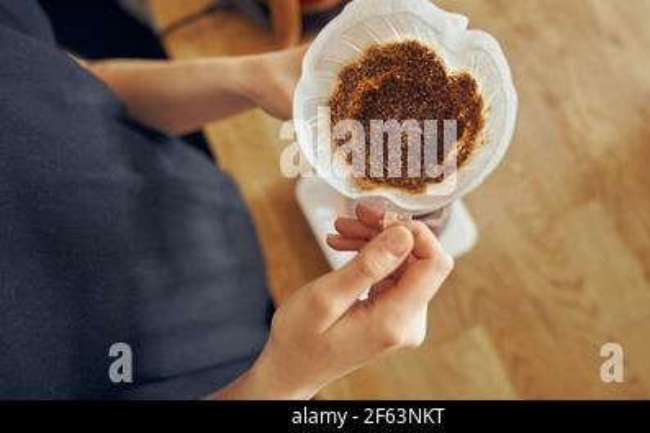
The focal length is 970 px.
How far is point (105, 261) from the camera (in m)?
0.661
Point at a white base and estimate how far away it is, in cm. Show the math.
Position in the image: (339, 205)
Endpoints: (300, 207), (477, 237)
Apparent size = √((477 - 300)² + (237 - 207)²) = 180 px
True size ≈ 14.9 cm
Depth = focal length × true size / apparent size = 970 × 14.9 / 180 = 80.3 cm
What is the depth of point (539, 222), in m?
0.824
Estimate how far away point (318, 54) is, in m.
0.568
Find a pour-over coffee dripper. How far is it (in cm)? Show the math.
Position in the image: (451, 50)
Endpoints: (323, 30), (493, 168)
Apparent size = √((493 - 323)² + (168 - 30)²) = 219 px
True size ≈ 12.6 cm
Depth = focal length × true size / apparent size = 970 × 12.6 / 219 = 55.8 cm
